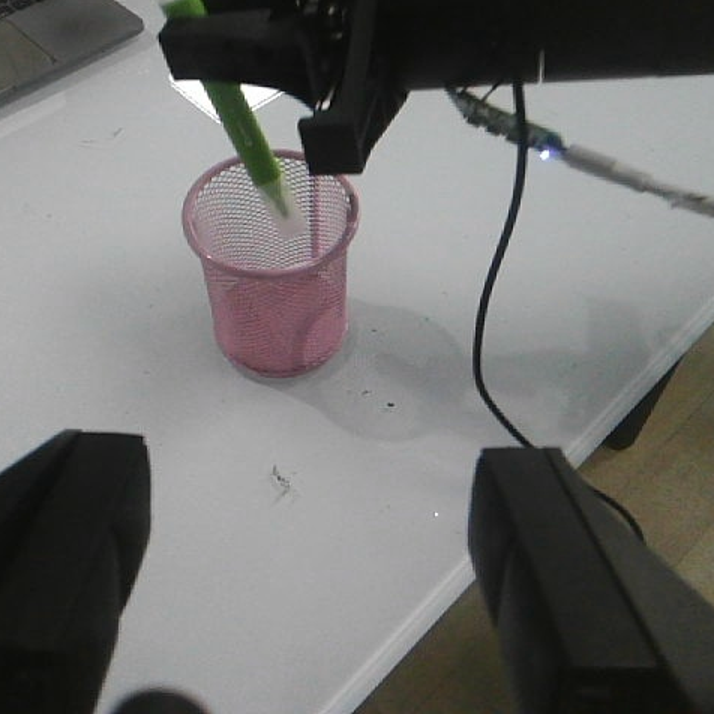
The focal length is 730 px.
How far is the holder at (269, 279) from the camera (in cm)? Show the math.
True span ~ 7.4 cm
Opposite edges: (201, 264), (347, 264)
Span in pixels = 347 - 201 = 146 px
Distance from the camera = focal length * true span / span in pixels = 730 * 7.4 / 146 = 37.0 cm
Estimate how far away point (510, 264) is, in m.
0.475
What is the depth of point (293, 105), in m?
0.573
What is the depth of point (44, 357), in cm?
44.0
